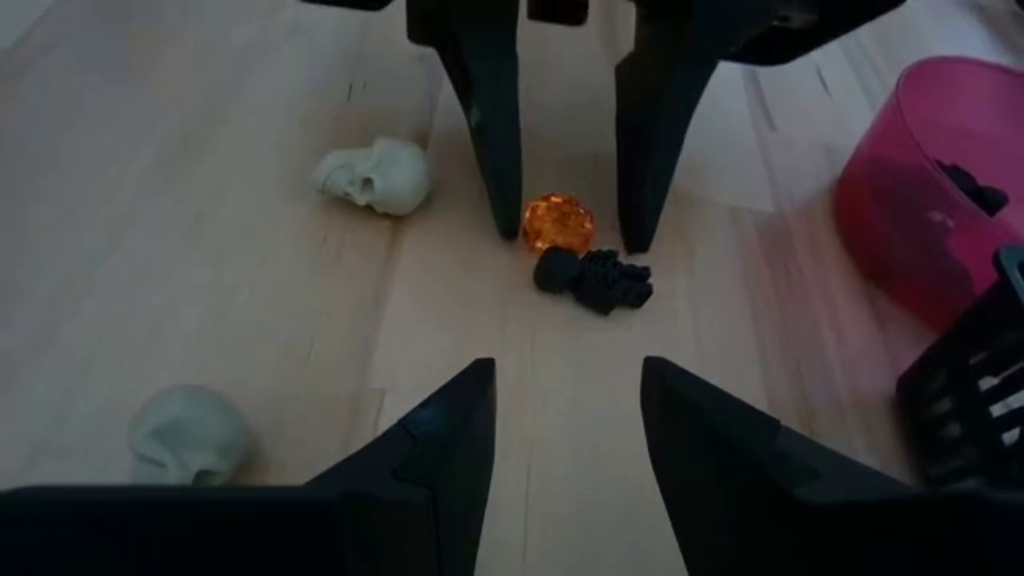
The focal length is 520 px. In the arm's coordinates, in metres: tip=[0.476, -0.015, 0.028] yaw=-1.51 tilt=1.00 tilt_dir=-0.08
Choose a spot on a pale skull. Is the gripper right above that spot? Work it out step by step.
Pale skull: at (378, 176)
Spot straight below the gripper: (532, 433)
Gap right in the picture: about -0.048 m
Gap up in the picture: about 0.065 m
Picture right, in the arm's axes = (cos(yaw), sin(yaw)) = (cos(-1.51), sin(-1.51)) = (0.061, -0.998)
Picture up, in the arm's axes = (-sin(yaw), cos(yaw)) = (0.998, 0.061)
Move = gap right * picture right + gap up * picture up = -0.048 * (0.061, -0.998) + 0.065 * (0.998, 0.061) = (0.062, 0.052) m
New position = tip + move = (0.476, -0.015) + (0.062, 0.052) = (0.538, 0.037) m
Length of the move = sqrt(0.062^2 + 0.052^2) = 0.081 m
Lined up (within 0.02 m)? 0.081 >= 0.02, so no
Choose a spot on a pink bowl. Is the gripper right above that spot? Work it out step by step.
Pink bowl: at (922, 239)
Spot straight below the gripper: (532, 433)
Gap right in the picture: about 0.126 m
Gap up in the picture: about 0.064 m
Picture right, in the arm's axes = (cos(yaw), sin(yaw)) = (cos(-1.51), sin(-1.51)) = (0.061, -0.998)
Picture up, in the arm's axes = (-sin(yaw), cos(yaw)) = (0.998, 0.061)
Move = gap right * picture right + gap up * picture up = 0.126 * (0.061, -0.998) + 0.064 * (0.998, 0.061) = (0.072, -0.122) m
New position = tip + move = (0.476, -0.015) + (0.072, -0.122) = (0.548, -0.137) m
Length of the move = sqrt(0.072^2 + (-0.122)^2) = 0.142 m
Lined up (within 0.02 m)? 0.142 >= 0.02, so no
